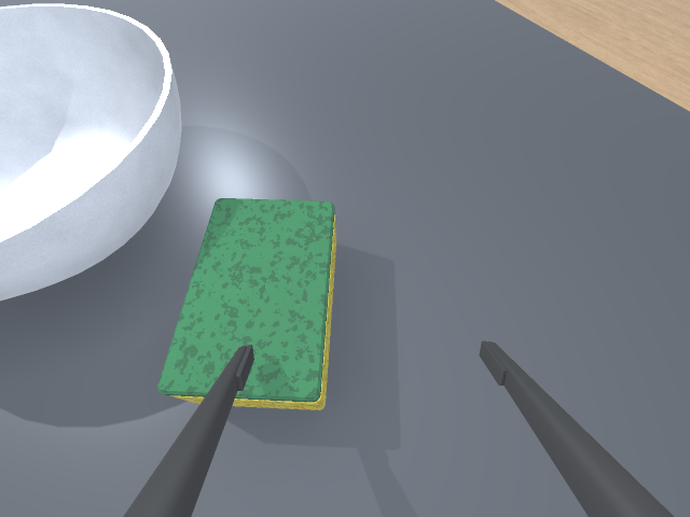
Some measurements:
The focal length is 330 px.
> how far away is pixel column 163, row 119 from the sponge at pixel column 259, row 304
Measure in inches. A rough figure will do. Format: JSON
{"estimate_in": 4}
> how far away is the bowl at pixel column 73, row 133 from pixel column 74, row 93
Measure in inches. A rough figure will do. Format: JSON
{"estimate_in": 1}
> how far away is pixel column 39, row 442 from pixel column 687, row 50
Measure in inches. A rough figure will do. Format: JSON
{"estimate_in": 111}
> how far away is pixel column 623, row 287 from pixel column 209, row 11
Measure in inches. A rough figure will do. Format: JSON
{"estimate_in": 16}
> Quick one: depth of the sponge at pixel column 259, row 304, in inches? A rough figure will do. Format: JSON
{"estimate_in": 5}
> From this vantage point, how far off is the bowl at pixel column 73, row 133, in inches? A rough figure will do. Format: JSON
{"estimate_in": 9}
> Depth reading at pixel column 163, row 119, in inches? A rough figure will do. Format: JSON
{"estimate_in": 6}
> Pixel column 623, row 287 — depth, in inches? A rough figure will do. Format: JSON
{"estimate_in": 7}
